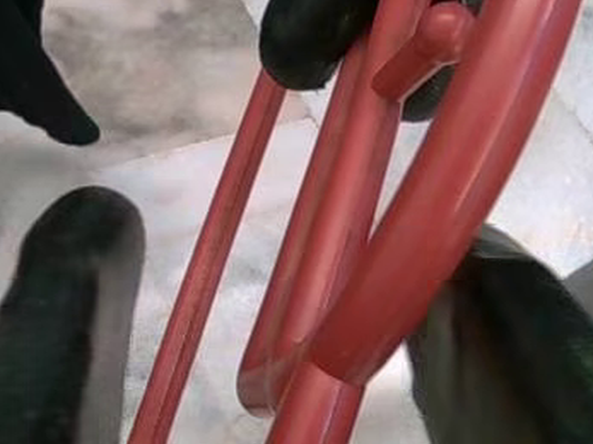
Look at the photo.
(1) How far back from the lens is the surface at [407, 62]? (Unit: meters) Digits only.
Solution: 0.094
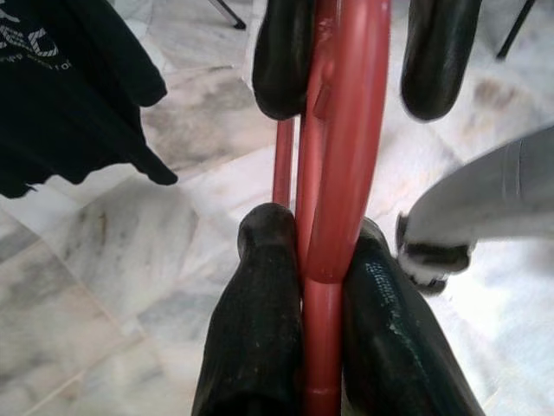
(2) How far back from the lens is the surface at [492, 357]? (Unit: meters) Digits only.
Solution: 0.717
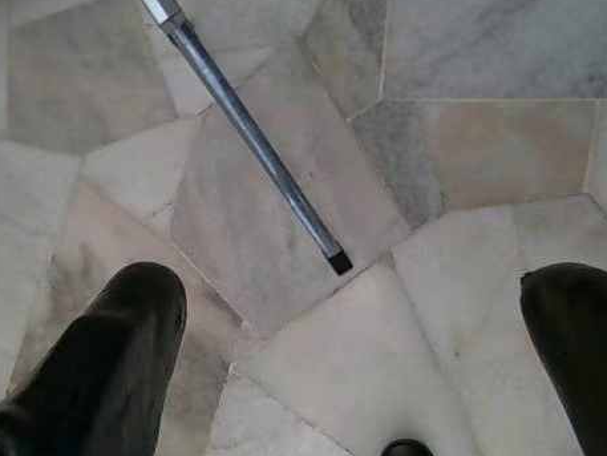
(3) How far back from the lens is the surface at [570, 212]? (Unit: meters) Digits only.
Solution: 0.654
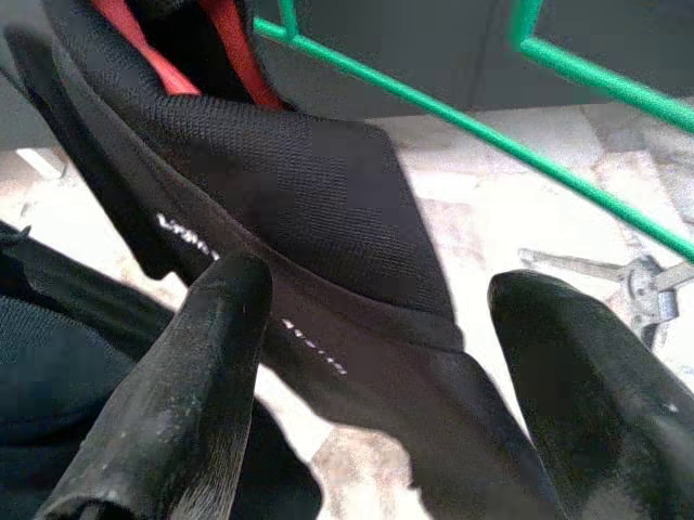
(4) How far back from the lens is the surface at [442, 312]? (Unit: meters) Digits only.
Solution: 0.110
